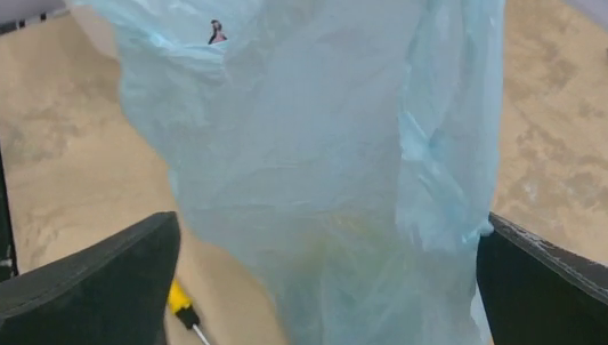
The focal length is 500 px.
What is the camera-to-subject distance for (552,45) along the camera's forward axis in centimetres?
58.2

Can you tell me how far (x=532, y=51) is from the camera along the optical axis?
578mm

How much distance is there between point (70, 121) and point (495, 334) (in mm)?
555

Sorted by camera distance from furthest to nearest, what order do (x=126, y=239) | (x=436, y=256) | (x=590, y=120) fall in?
1. (x=590, y=120)
2. (x=436, y=256)
3. (x=126, y=239)

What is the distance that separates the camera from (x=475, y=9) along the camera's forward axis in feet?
0.36

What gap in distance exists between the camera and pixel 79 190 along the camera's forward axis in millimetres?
519

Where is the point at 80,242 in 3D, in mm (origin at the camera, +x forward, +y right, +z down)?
(484, -211, 66)

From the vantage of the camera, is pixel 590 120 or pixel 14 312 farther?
pixel 590 120

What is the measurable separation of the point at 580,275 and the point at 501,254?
0.03 meters

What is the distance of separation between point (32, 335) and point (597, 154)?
534mm

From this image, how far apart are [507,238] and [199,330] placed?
35.0 centimetres

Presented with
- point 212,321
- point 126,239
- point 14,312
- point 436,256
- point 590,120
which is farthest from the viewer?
point 590,120

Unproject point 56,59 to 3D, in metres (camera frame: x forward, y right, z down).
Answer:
(0.636, -0.315, -0.144)

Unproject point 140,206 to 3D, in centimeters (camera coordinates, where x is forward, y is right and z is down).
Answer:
(50.1, -16.1, 3.3)

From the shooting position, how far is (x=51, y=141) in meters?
0.56

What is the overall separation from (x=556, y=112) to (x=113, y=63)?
1.733ft

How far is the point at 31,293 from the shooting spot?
86mm

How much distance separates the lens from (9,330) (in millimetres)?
74

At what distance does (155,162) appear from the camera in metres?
0.53

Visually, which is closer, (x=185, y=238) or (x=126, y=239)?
(x=126, y=239)

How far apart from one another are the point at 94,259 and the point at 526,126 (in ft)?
1.65

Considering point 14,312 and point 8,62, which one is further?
point 8,62

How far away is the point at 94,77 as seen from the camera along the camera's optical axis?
614 mm
